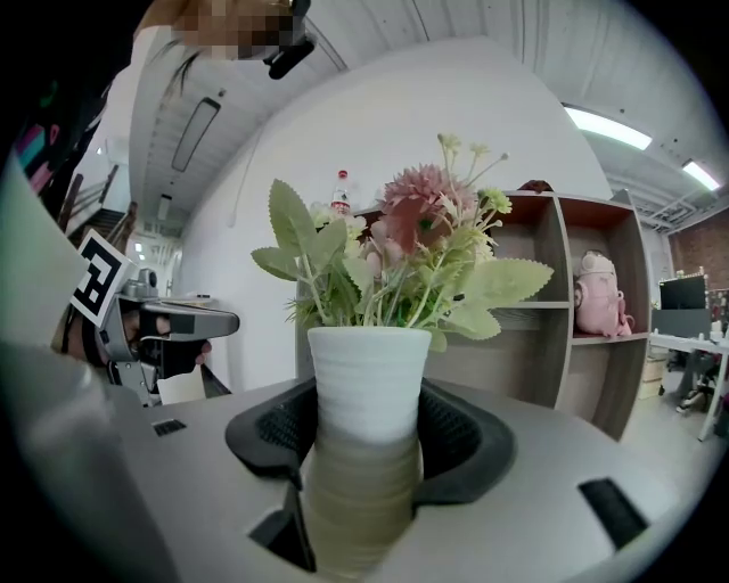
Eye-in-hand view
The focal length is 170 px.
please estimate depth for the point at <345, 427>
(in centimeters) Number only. 7.5
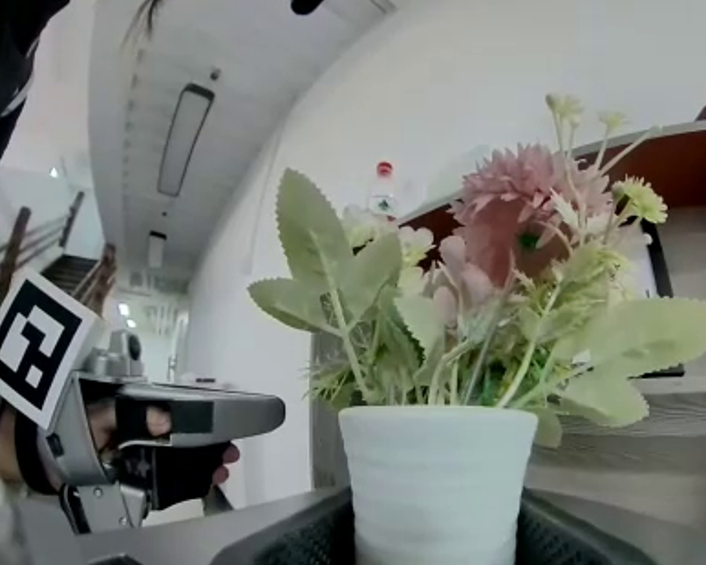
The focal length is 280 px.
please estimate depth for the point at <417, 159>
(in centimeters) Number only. 61.6
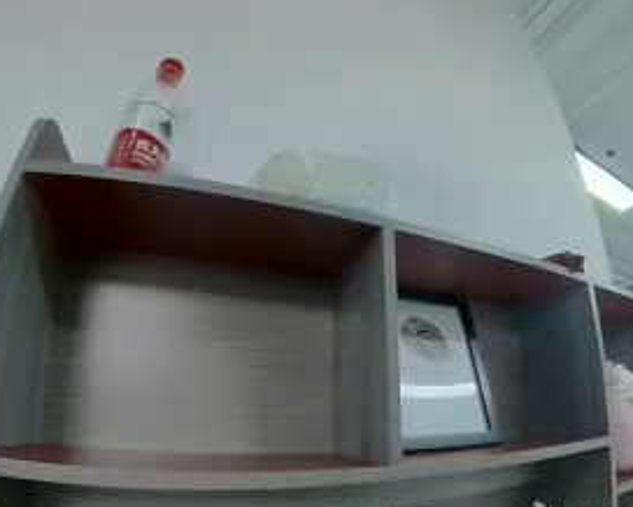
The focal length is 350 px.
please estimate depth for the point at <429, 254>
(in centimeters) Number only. 36.7
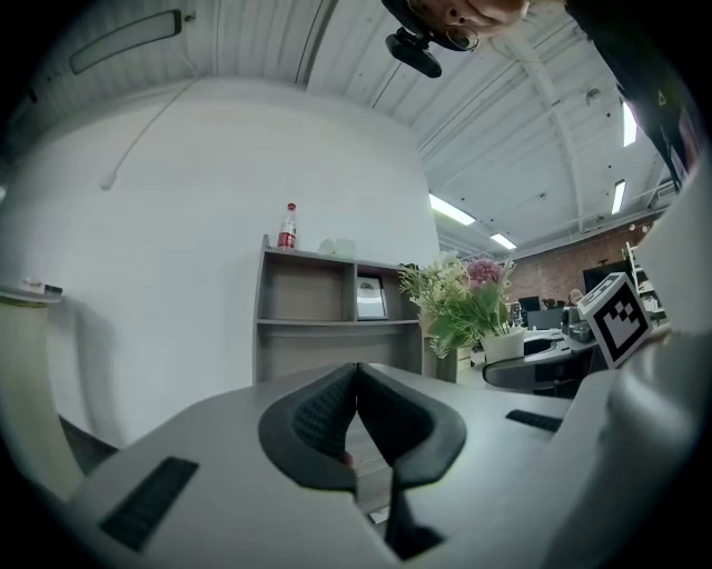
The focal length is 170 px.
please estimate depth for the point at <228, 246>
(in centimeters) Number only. 56.5
